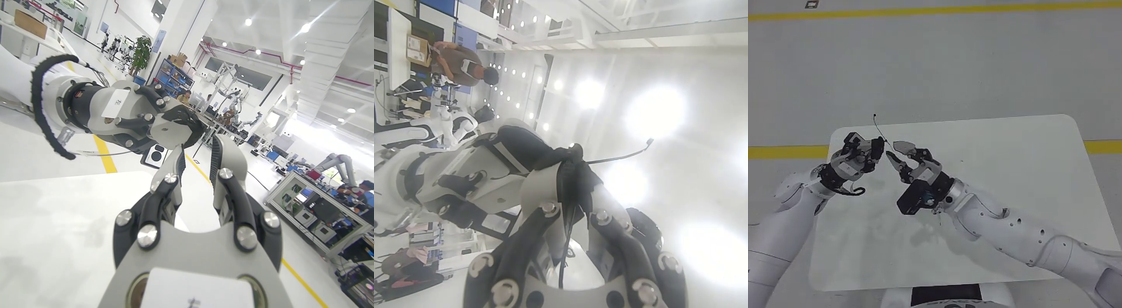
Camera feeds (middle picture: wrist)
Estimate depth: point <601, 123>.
~4.33 m.
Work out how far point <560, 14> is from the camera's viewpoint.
~4.80 m.
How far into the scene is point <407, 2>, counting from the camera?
~4.27 m.
